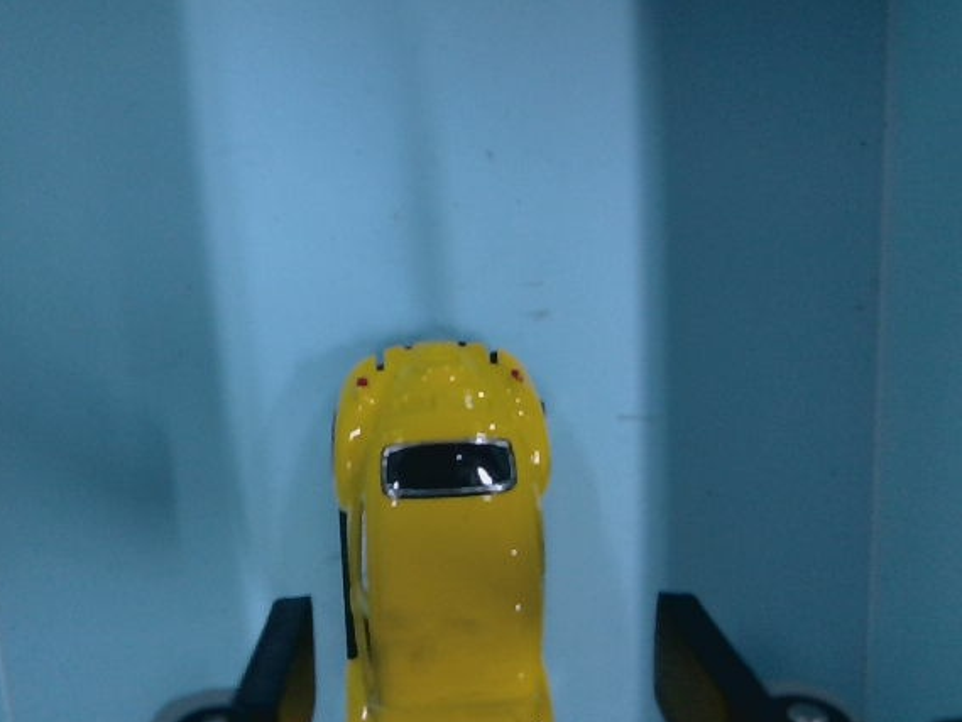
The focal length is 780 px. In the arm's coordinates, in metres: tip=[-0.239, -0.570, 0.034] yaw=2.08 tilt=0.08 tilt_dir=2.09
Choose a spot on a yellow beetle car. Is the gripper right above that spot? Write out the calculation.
Yellow beetle car: pixel (442, 437)
Where the gripper would land: (484, 636)
Gap right in the picture ≈ -0.008 m
Gap up in the picture ≈ 0.042 m
Picture right, in the arm's axes = (cos(yaw), sin(yaw)) = (cos(2.08), sin(2.08)) = (-0.487, 0.873)
Picture up, in the arm's axes = (-sin(yaw), cos(yaw)) = (-0.873, -0.487)
Move = gap right × picture right + gap up × picture up = -0.008 × (-0.487, 0.873) + 0.042 × (-0.873, -0.487) = (-0.033, -0.027) m
New position = tip + move = (-0.239, -0.570) + (-0.033, -0.027) = (-0.272, -0.597) m
Distance to move = √((-0.033)² + (-0.027)²) = 0.043 m
Lined up (within 0.02 m)? 0.043 ≥ 0.02, so no
